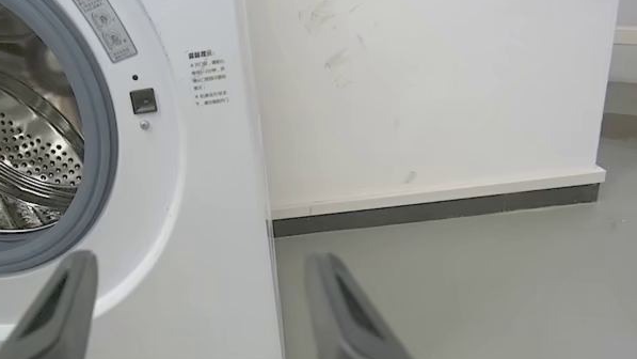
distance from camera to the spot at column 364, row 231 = 120.1cm
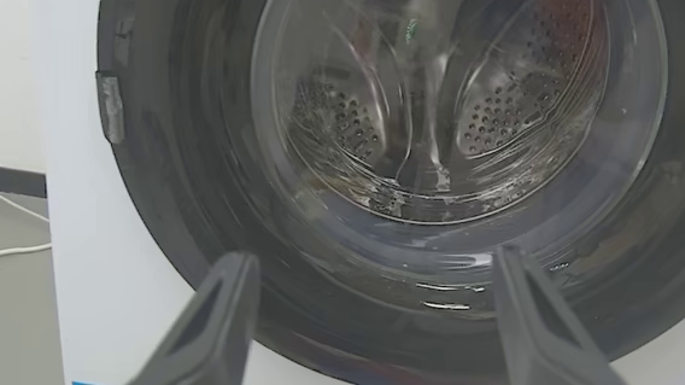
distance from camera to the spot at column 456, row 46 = 46.1cm
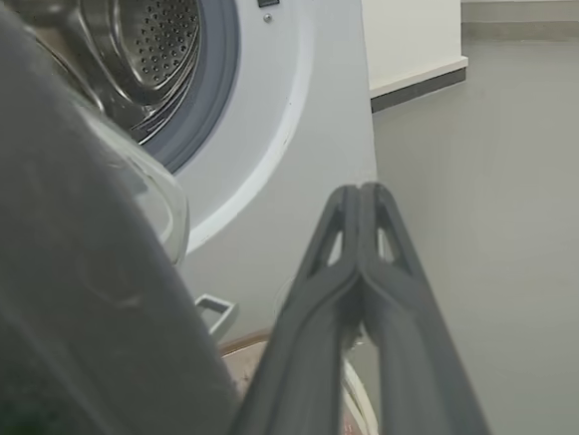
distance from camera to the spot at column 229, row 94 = 51.6cm
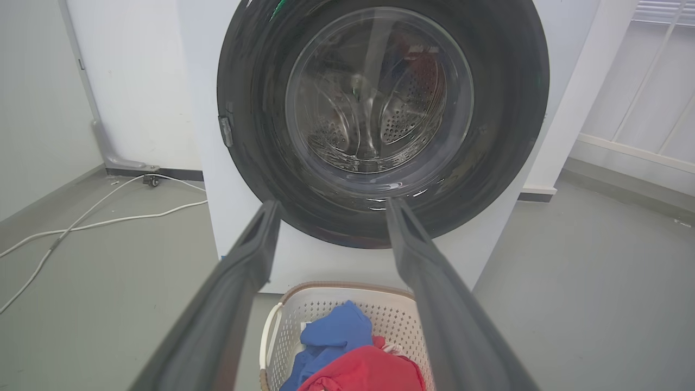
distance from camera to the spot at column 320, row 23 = 37.5cm
